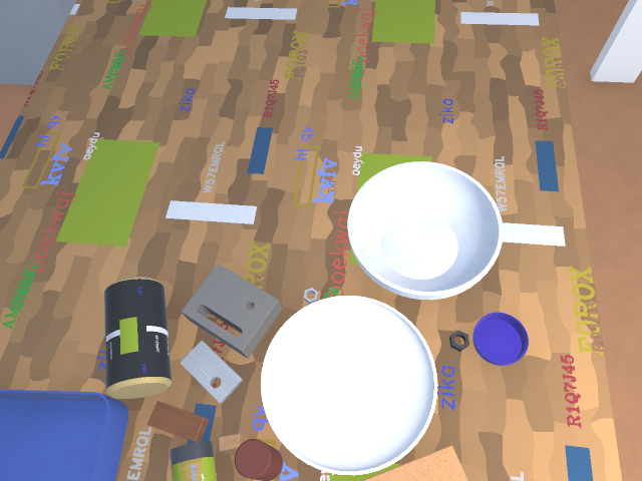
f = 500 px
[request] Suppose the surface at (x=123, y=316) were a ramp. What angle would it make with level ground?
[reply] 2°
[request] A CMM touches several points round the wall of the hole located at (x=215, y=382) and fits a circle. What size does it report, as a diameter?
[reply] 1.2 centimetres
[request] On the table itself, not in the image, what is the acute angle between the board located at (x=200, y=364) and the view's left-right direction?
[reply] 42°
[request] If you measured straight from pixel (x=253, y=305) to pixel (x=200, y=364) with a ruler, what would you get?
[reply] 8.9 centimetres
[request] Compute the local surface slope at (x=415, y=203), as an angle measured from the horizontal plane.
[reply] 31°
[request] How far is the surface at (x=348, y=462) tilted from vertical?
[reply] 59°
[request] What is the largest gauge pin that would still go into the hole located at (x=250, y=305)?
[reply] 0.9 centimetres
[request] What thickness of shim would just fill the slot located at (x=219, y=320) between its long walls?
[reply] 1.1 centimetres
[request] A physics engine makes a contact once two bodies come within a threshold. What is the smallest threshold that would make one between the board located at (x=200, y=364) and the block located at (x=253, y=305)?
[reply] 1.1 centimetres
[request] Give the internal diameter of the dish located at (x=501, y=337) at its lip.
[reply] 5.6 centimetres
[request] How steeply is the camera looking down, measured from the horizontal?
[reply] 62°
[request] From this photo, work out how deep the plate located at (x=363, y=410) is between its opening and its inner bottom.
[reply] 1.6 centimetres
